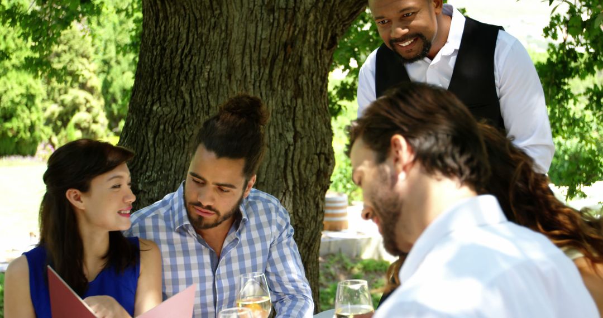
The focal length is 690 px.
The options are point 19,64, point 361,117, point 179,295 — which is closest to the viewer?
point 361,117

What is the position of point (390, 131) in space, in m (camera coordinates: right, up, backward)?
(0.19, 0.06, -1.48)

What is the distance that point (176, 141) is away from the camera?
416 centimetres

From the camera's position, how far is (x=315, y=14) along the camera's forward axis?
4.15 meters

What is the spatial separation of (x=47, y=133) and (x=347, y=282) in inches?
706

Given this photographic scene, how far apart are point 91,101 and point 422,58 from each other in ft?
55.7

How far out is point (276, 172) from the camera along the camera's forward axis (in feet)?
13.8

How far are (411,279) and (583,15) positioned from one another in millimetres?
4419

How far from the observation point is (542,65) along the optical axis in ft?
18.3

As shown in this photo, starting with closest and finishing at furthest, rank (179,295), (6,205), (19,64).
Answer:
(179,295), (6,205), (19,64)

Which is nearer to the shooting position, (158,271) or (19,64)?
(158,271)

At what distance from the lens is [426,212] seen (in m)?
1.40

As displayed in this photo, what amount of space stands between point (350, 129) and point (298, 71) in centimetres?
257

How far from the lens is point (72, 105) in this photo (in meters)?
18.6

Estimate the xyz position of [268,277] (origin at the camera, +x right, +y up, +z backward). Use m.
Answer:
(-0.15, -0.54, -3.12)

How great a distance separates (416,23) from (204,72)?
1641 mm

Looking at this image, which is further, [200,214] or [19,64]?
[19,64]

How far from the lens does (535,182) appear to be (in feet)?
5.96

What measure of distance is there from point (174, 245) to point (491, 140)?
1.68 meters

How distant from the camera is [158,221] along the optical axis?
10.1ft

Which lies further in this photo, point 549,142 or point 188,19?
point 188,19

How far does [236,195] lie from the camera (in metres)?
3.00

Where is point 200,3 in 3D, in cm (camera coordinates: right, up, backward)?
(-60, 92, -409)
